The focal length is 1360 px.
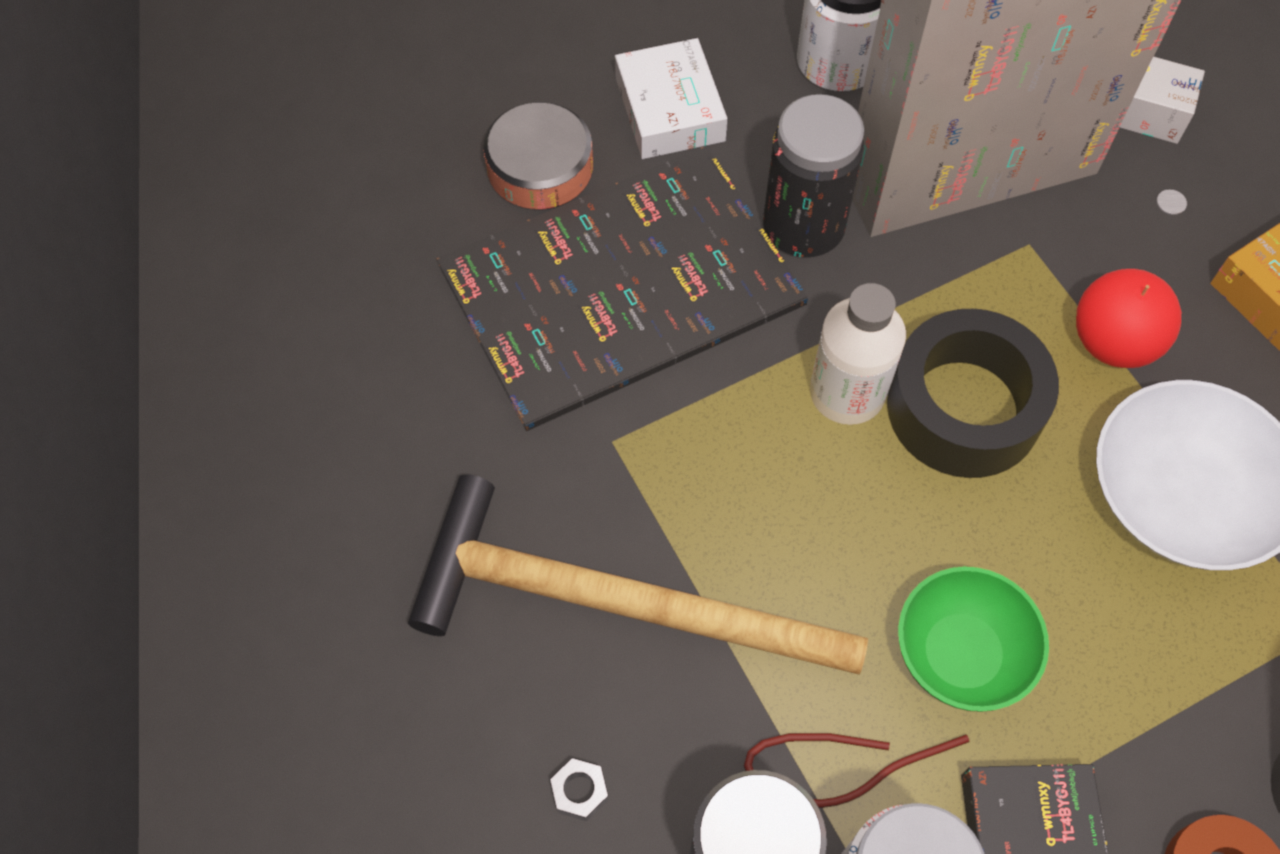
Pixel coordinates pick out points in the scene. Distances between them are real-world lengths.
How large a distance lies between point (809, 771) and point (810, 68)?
56.9 cm

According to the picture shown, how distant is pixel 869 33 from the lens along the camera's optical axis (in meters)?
1.067

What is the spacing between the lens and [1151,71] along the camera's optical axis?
1.090 metres

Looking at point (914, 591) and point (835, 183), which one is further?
point (835, 183)

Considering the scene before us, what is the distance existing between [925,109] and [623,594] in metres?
0.391

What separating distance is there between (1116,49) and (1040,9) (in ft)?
0.326

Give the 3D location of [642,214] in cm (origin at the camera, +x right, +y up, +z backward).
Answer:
(0.2, 16.6, -106.4)

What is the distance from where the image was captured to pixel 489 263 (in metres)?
1.044

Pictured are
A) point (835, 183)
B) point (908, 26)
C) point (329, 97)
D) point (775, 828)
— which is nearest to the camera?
point (775, 828)

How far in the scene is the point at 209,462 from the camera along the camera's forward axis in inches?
38.64

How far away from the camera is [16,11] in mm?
865

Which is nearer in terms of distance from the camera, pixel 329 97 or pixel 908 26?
pixel 908 26

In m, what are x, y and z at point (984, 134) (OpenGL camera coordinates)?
(0.250, 0.212, -0.989)

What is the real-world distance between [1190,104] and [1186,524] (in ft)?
1.146

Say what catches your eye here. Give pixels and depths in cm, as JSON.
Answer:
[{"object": "box", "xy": [670, 98], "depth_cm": 109.1}]

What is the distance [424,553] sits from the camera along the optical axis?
95.0 centimetres

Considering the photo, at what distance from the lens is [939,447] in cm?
94.6

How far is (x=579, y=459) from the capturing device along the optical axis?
3.220ft
